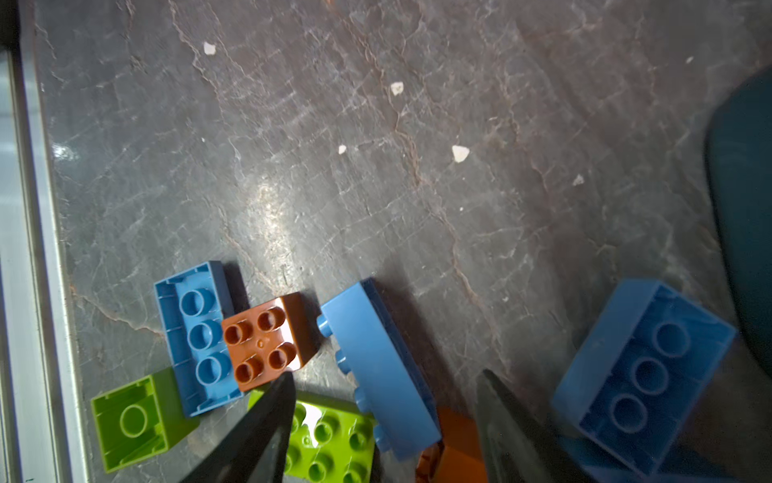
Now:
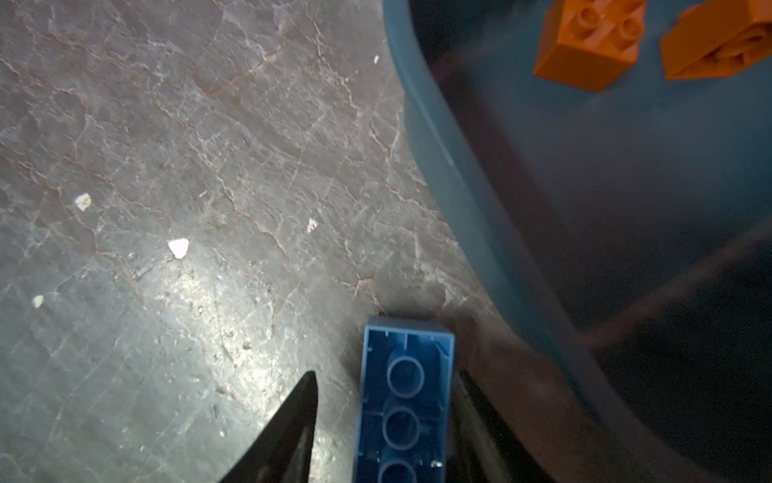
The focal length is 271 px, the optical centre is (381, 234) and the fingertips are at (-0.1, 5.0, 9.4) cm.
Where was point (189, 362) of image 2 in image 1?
[439, 245]
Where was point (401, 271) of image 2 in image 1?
[646, 252]
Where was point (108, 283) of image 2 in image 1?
[396, 158]
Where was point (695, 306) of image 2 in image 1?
out of view
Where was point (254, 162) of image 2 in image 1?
[545, 109]
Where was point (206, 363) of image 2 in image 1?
[452, 252]
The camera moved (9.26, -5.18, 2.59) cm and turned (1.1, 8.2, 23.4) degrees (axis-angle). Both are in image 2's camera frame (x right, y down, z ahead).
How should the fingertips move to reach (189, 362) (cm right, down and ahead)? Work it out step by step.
Match in image 1: (439, 245)
Lens distortion: small
Without the rotation = (439, 245) rotated by (-1.1, -8.2, -23.4) degrees = (401, 234)
Parallax in x = 401 − 189 = 212 px
Pixels from centre = 401 − 381 = 20 px
Depth = (focal length × move right − pixels from centre × move ahead) ÷ parallax = (271 × 9.26 − 20 × 2.59) ÷ 212 = (2509.46 − 51.8) ÷ 212 = 2457.66 ÷ 212 = 11.6 cm
Right of the camera ≈ -8.2 cm
Down from the camera ≈ 5.1 cm
Offset = (right, down, depth) − fingertips = (-8.2, 5.1, 11.6) − (-0.1, 5.0, 9.4) = (-8.1, 0.1, 2.2) cm
If I closed now, would that point be between the fingertips? no
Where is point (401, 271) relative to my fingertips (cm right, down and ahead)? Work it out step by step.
Match in image 1: (646, 252)
Lens distortion: small
Without the rotation = (646, 252) rotated by (-1.1, -8.2, -23.4) degrees = (568, 167)
Parallax in x = 568 − 401 = 167 px
Pixels from centre = 568 − 381 = 187 px
Depth = (focal length × move right − pixels from centre × move ahead) ÷ parallax = (271 × 9.26 − 187 × 2.59) ÷ 167 = (2509.46 − 484.33) ÷ 167 = 2025.13 ÷ 167 = 12.1 cm
Right of the camera ≈ 0.9 cm
Down from the camera ≈ 1.5 cm
Offset = (right, down, depth) − fingertips = (0.9, 1.5, 12.1) − (-0.1, 5.0, 9.4) = (1.0, -3.5, 2.7) cm
If I closed now, would that point be between the fingertips? no
